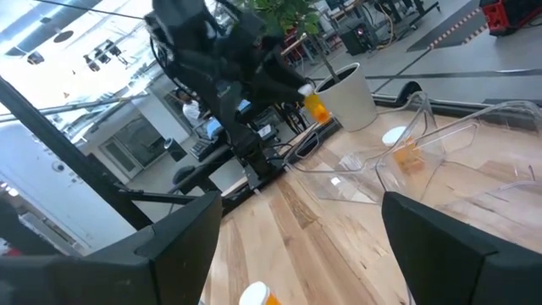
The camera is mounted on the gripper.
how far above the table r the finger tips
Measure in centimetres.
I'd estimate 25.2 centimeters.
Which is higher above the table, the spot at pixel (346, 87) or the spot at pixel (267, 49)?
It's the spot at pixel (267, 49).
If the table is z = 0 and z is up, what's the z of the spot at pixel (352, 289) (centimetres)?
It's 0.0 centimeters up.
